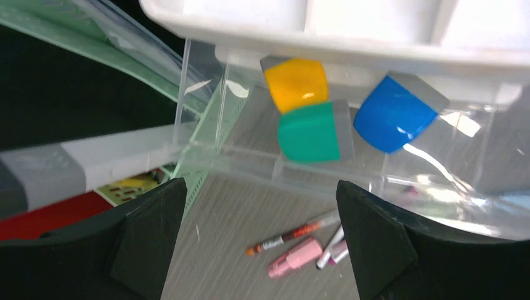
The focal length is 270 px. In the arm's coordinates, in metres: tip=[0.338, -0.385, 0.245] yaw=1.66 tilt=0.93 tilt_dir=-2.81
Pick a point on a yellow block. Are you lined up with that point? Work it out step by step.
Yellow block: at (297, 82)
Where the gripper would land if lowered vertically: (311, 167)
Error right in the image ≈ 0.011 m (measured in the arm's xy plane; from this camera angle, the point appears left of the landing spot)
Error up in the image ≈ 0.068 m
Image right, in the arm's axes = (cos(yaw), sin(yaw)) = (cos(1.66), sin(1.66)) = (-0.089, 0.996)
Image up, in the arm's axes = (-sin(yaw), cos(yaw)) = (-0.996, -0.089)
Move = error right × image right + error up × image up = 0.011 × (-0.089, 0.996) + 0.068 × (-0.996, -0.089) = (-0.069, 0.005) m
Goal = tip + move = (0.338, -0.385) + (-0.069, 0.005) = (0.269, -0.380) m
Length of the move = √((-0.069)² + 0.005²) = 0.069 m
Lined up (within 0.02 m)? 0.069 ≥ 0.02, so no
